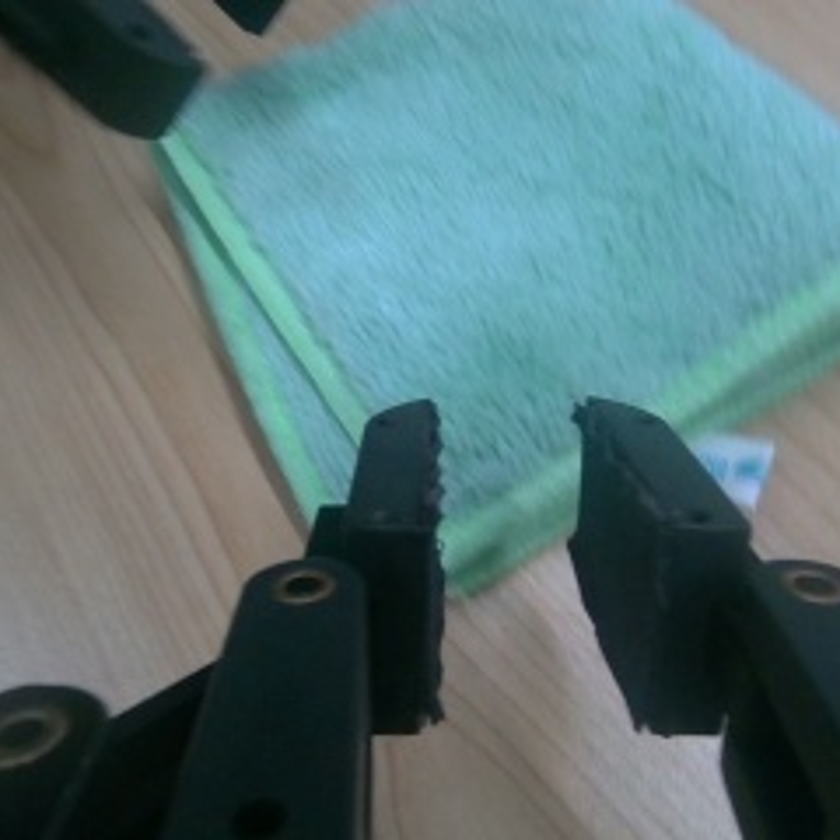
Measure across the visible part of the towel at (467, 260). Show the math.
Real span ≈ 12.7 cm
Endpoints: (250, 398), (767, 71)
Span in pixels = √((767 - 250)² + (398 - 71)²) = 612 px
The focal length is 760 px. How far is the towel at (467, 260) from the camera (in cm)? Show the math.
Depth = focal length · real span / span in pixels = 760 · 12.7 / 612 = 15.8 cm
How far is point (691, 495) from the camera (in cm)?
7.6
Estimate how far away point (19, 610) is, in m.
0.143
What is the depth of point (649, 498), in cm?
7.7
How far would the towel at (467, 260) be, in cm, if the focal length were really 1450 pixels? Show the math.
Depth = focal length · real span / span in pixels = 1450 · 12.7 / 612 = 30.1 cm
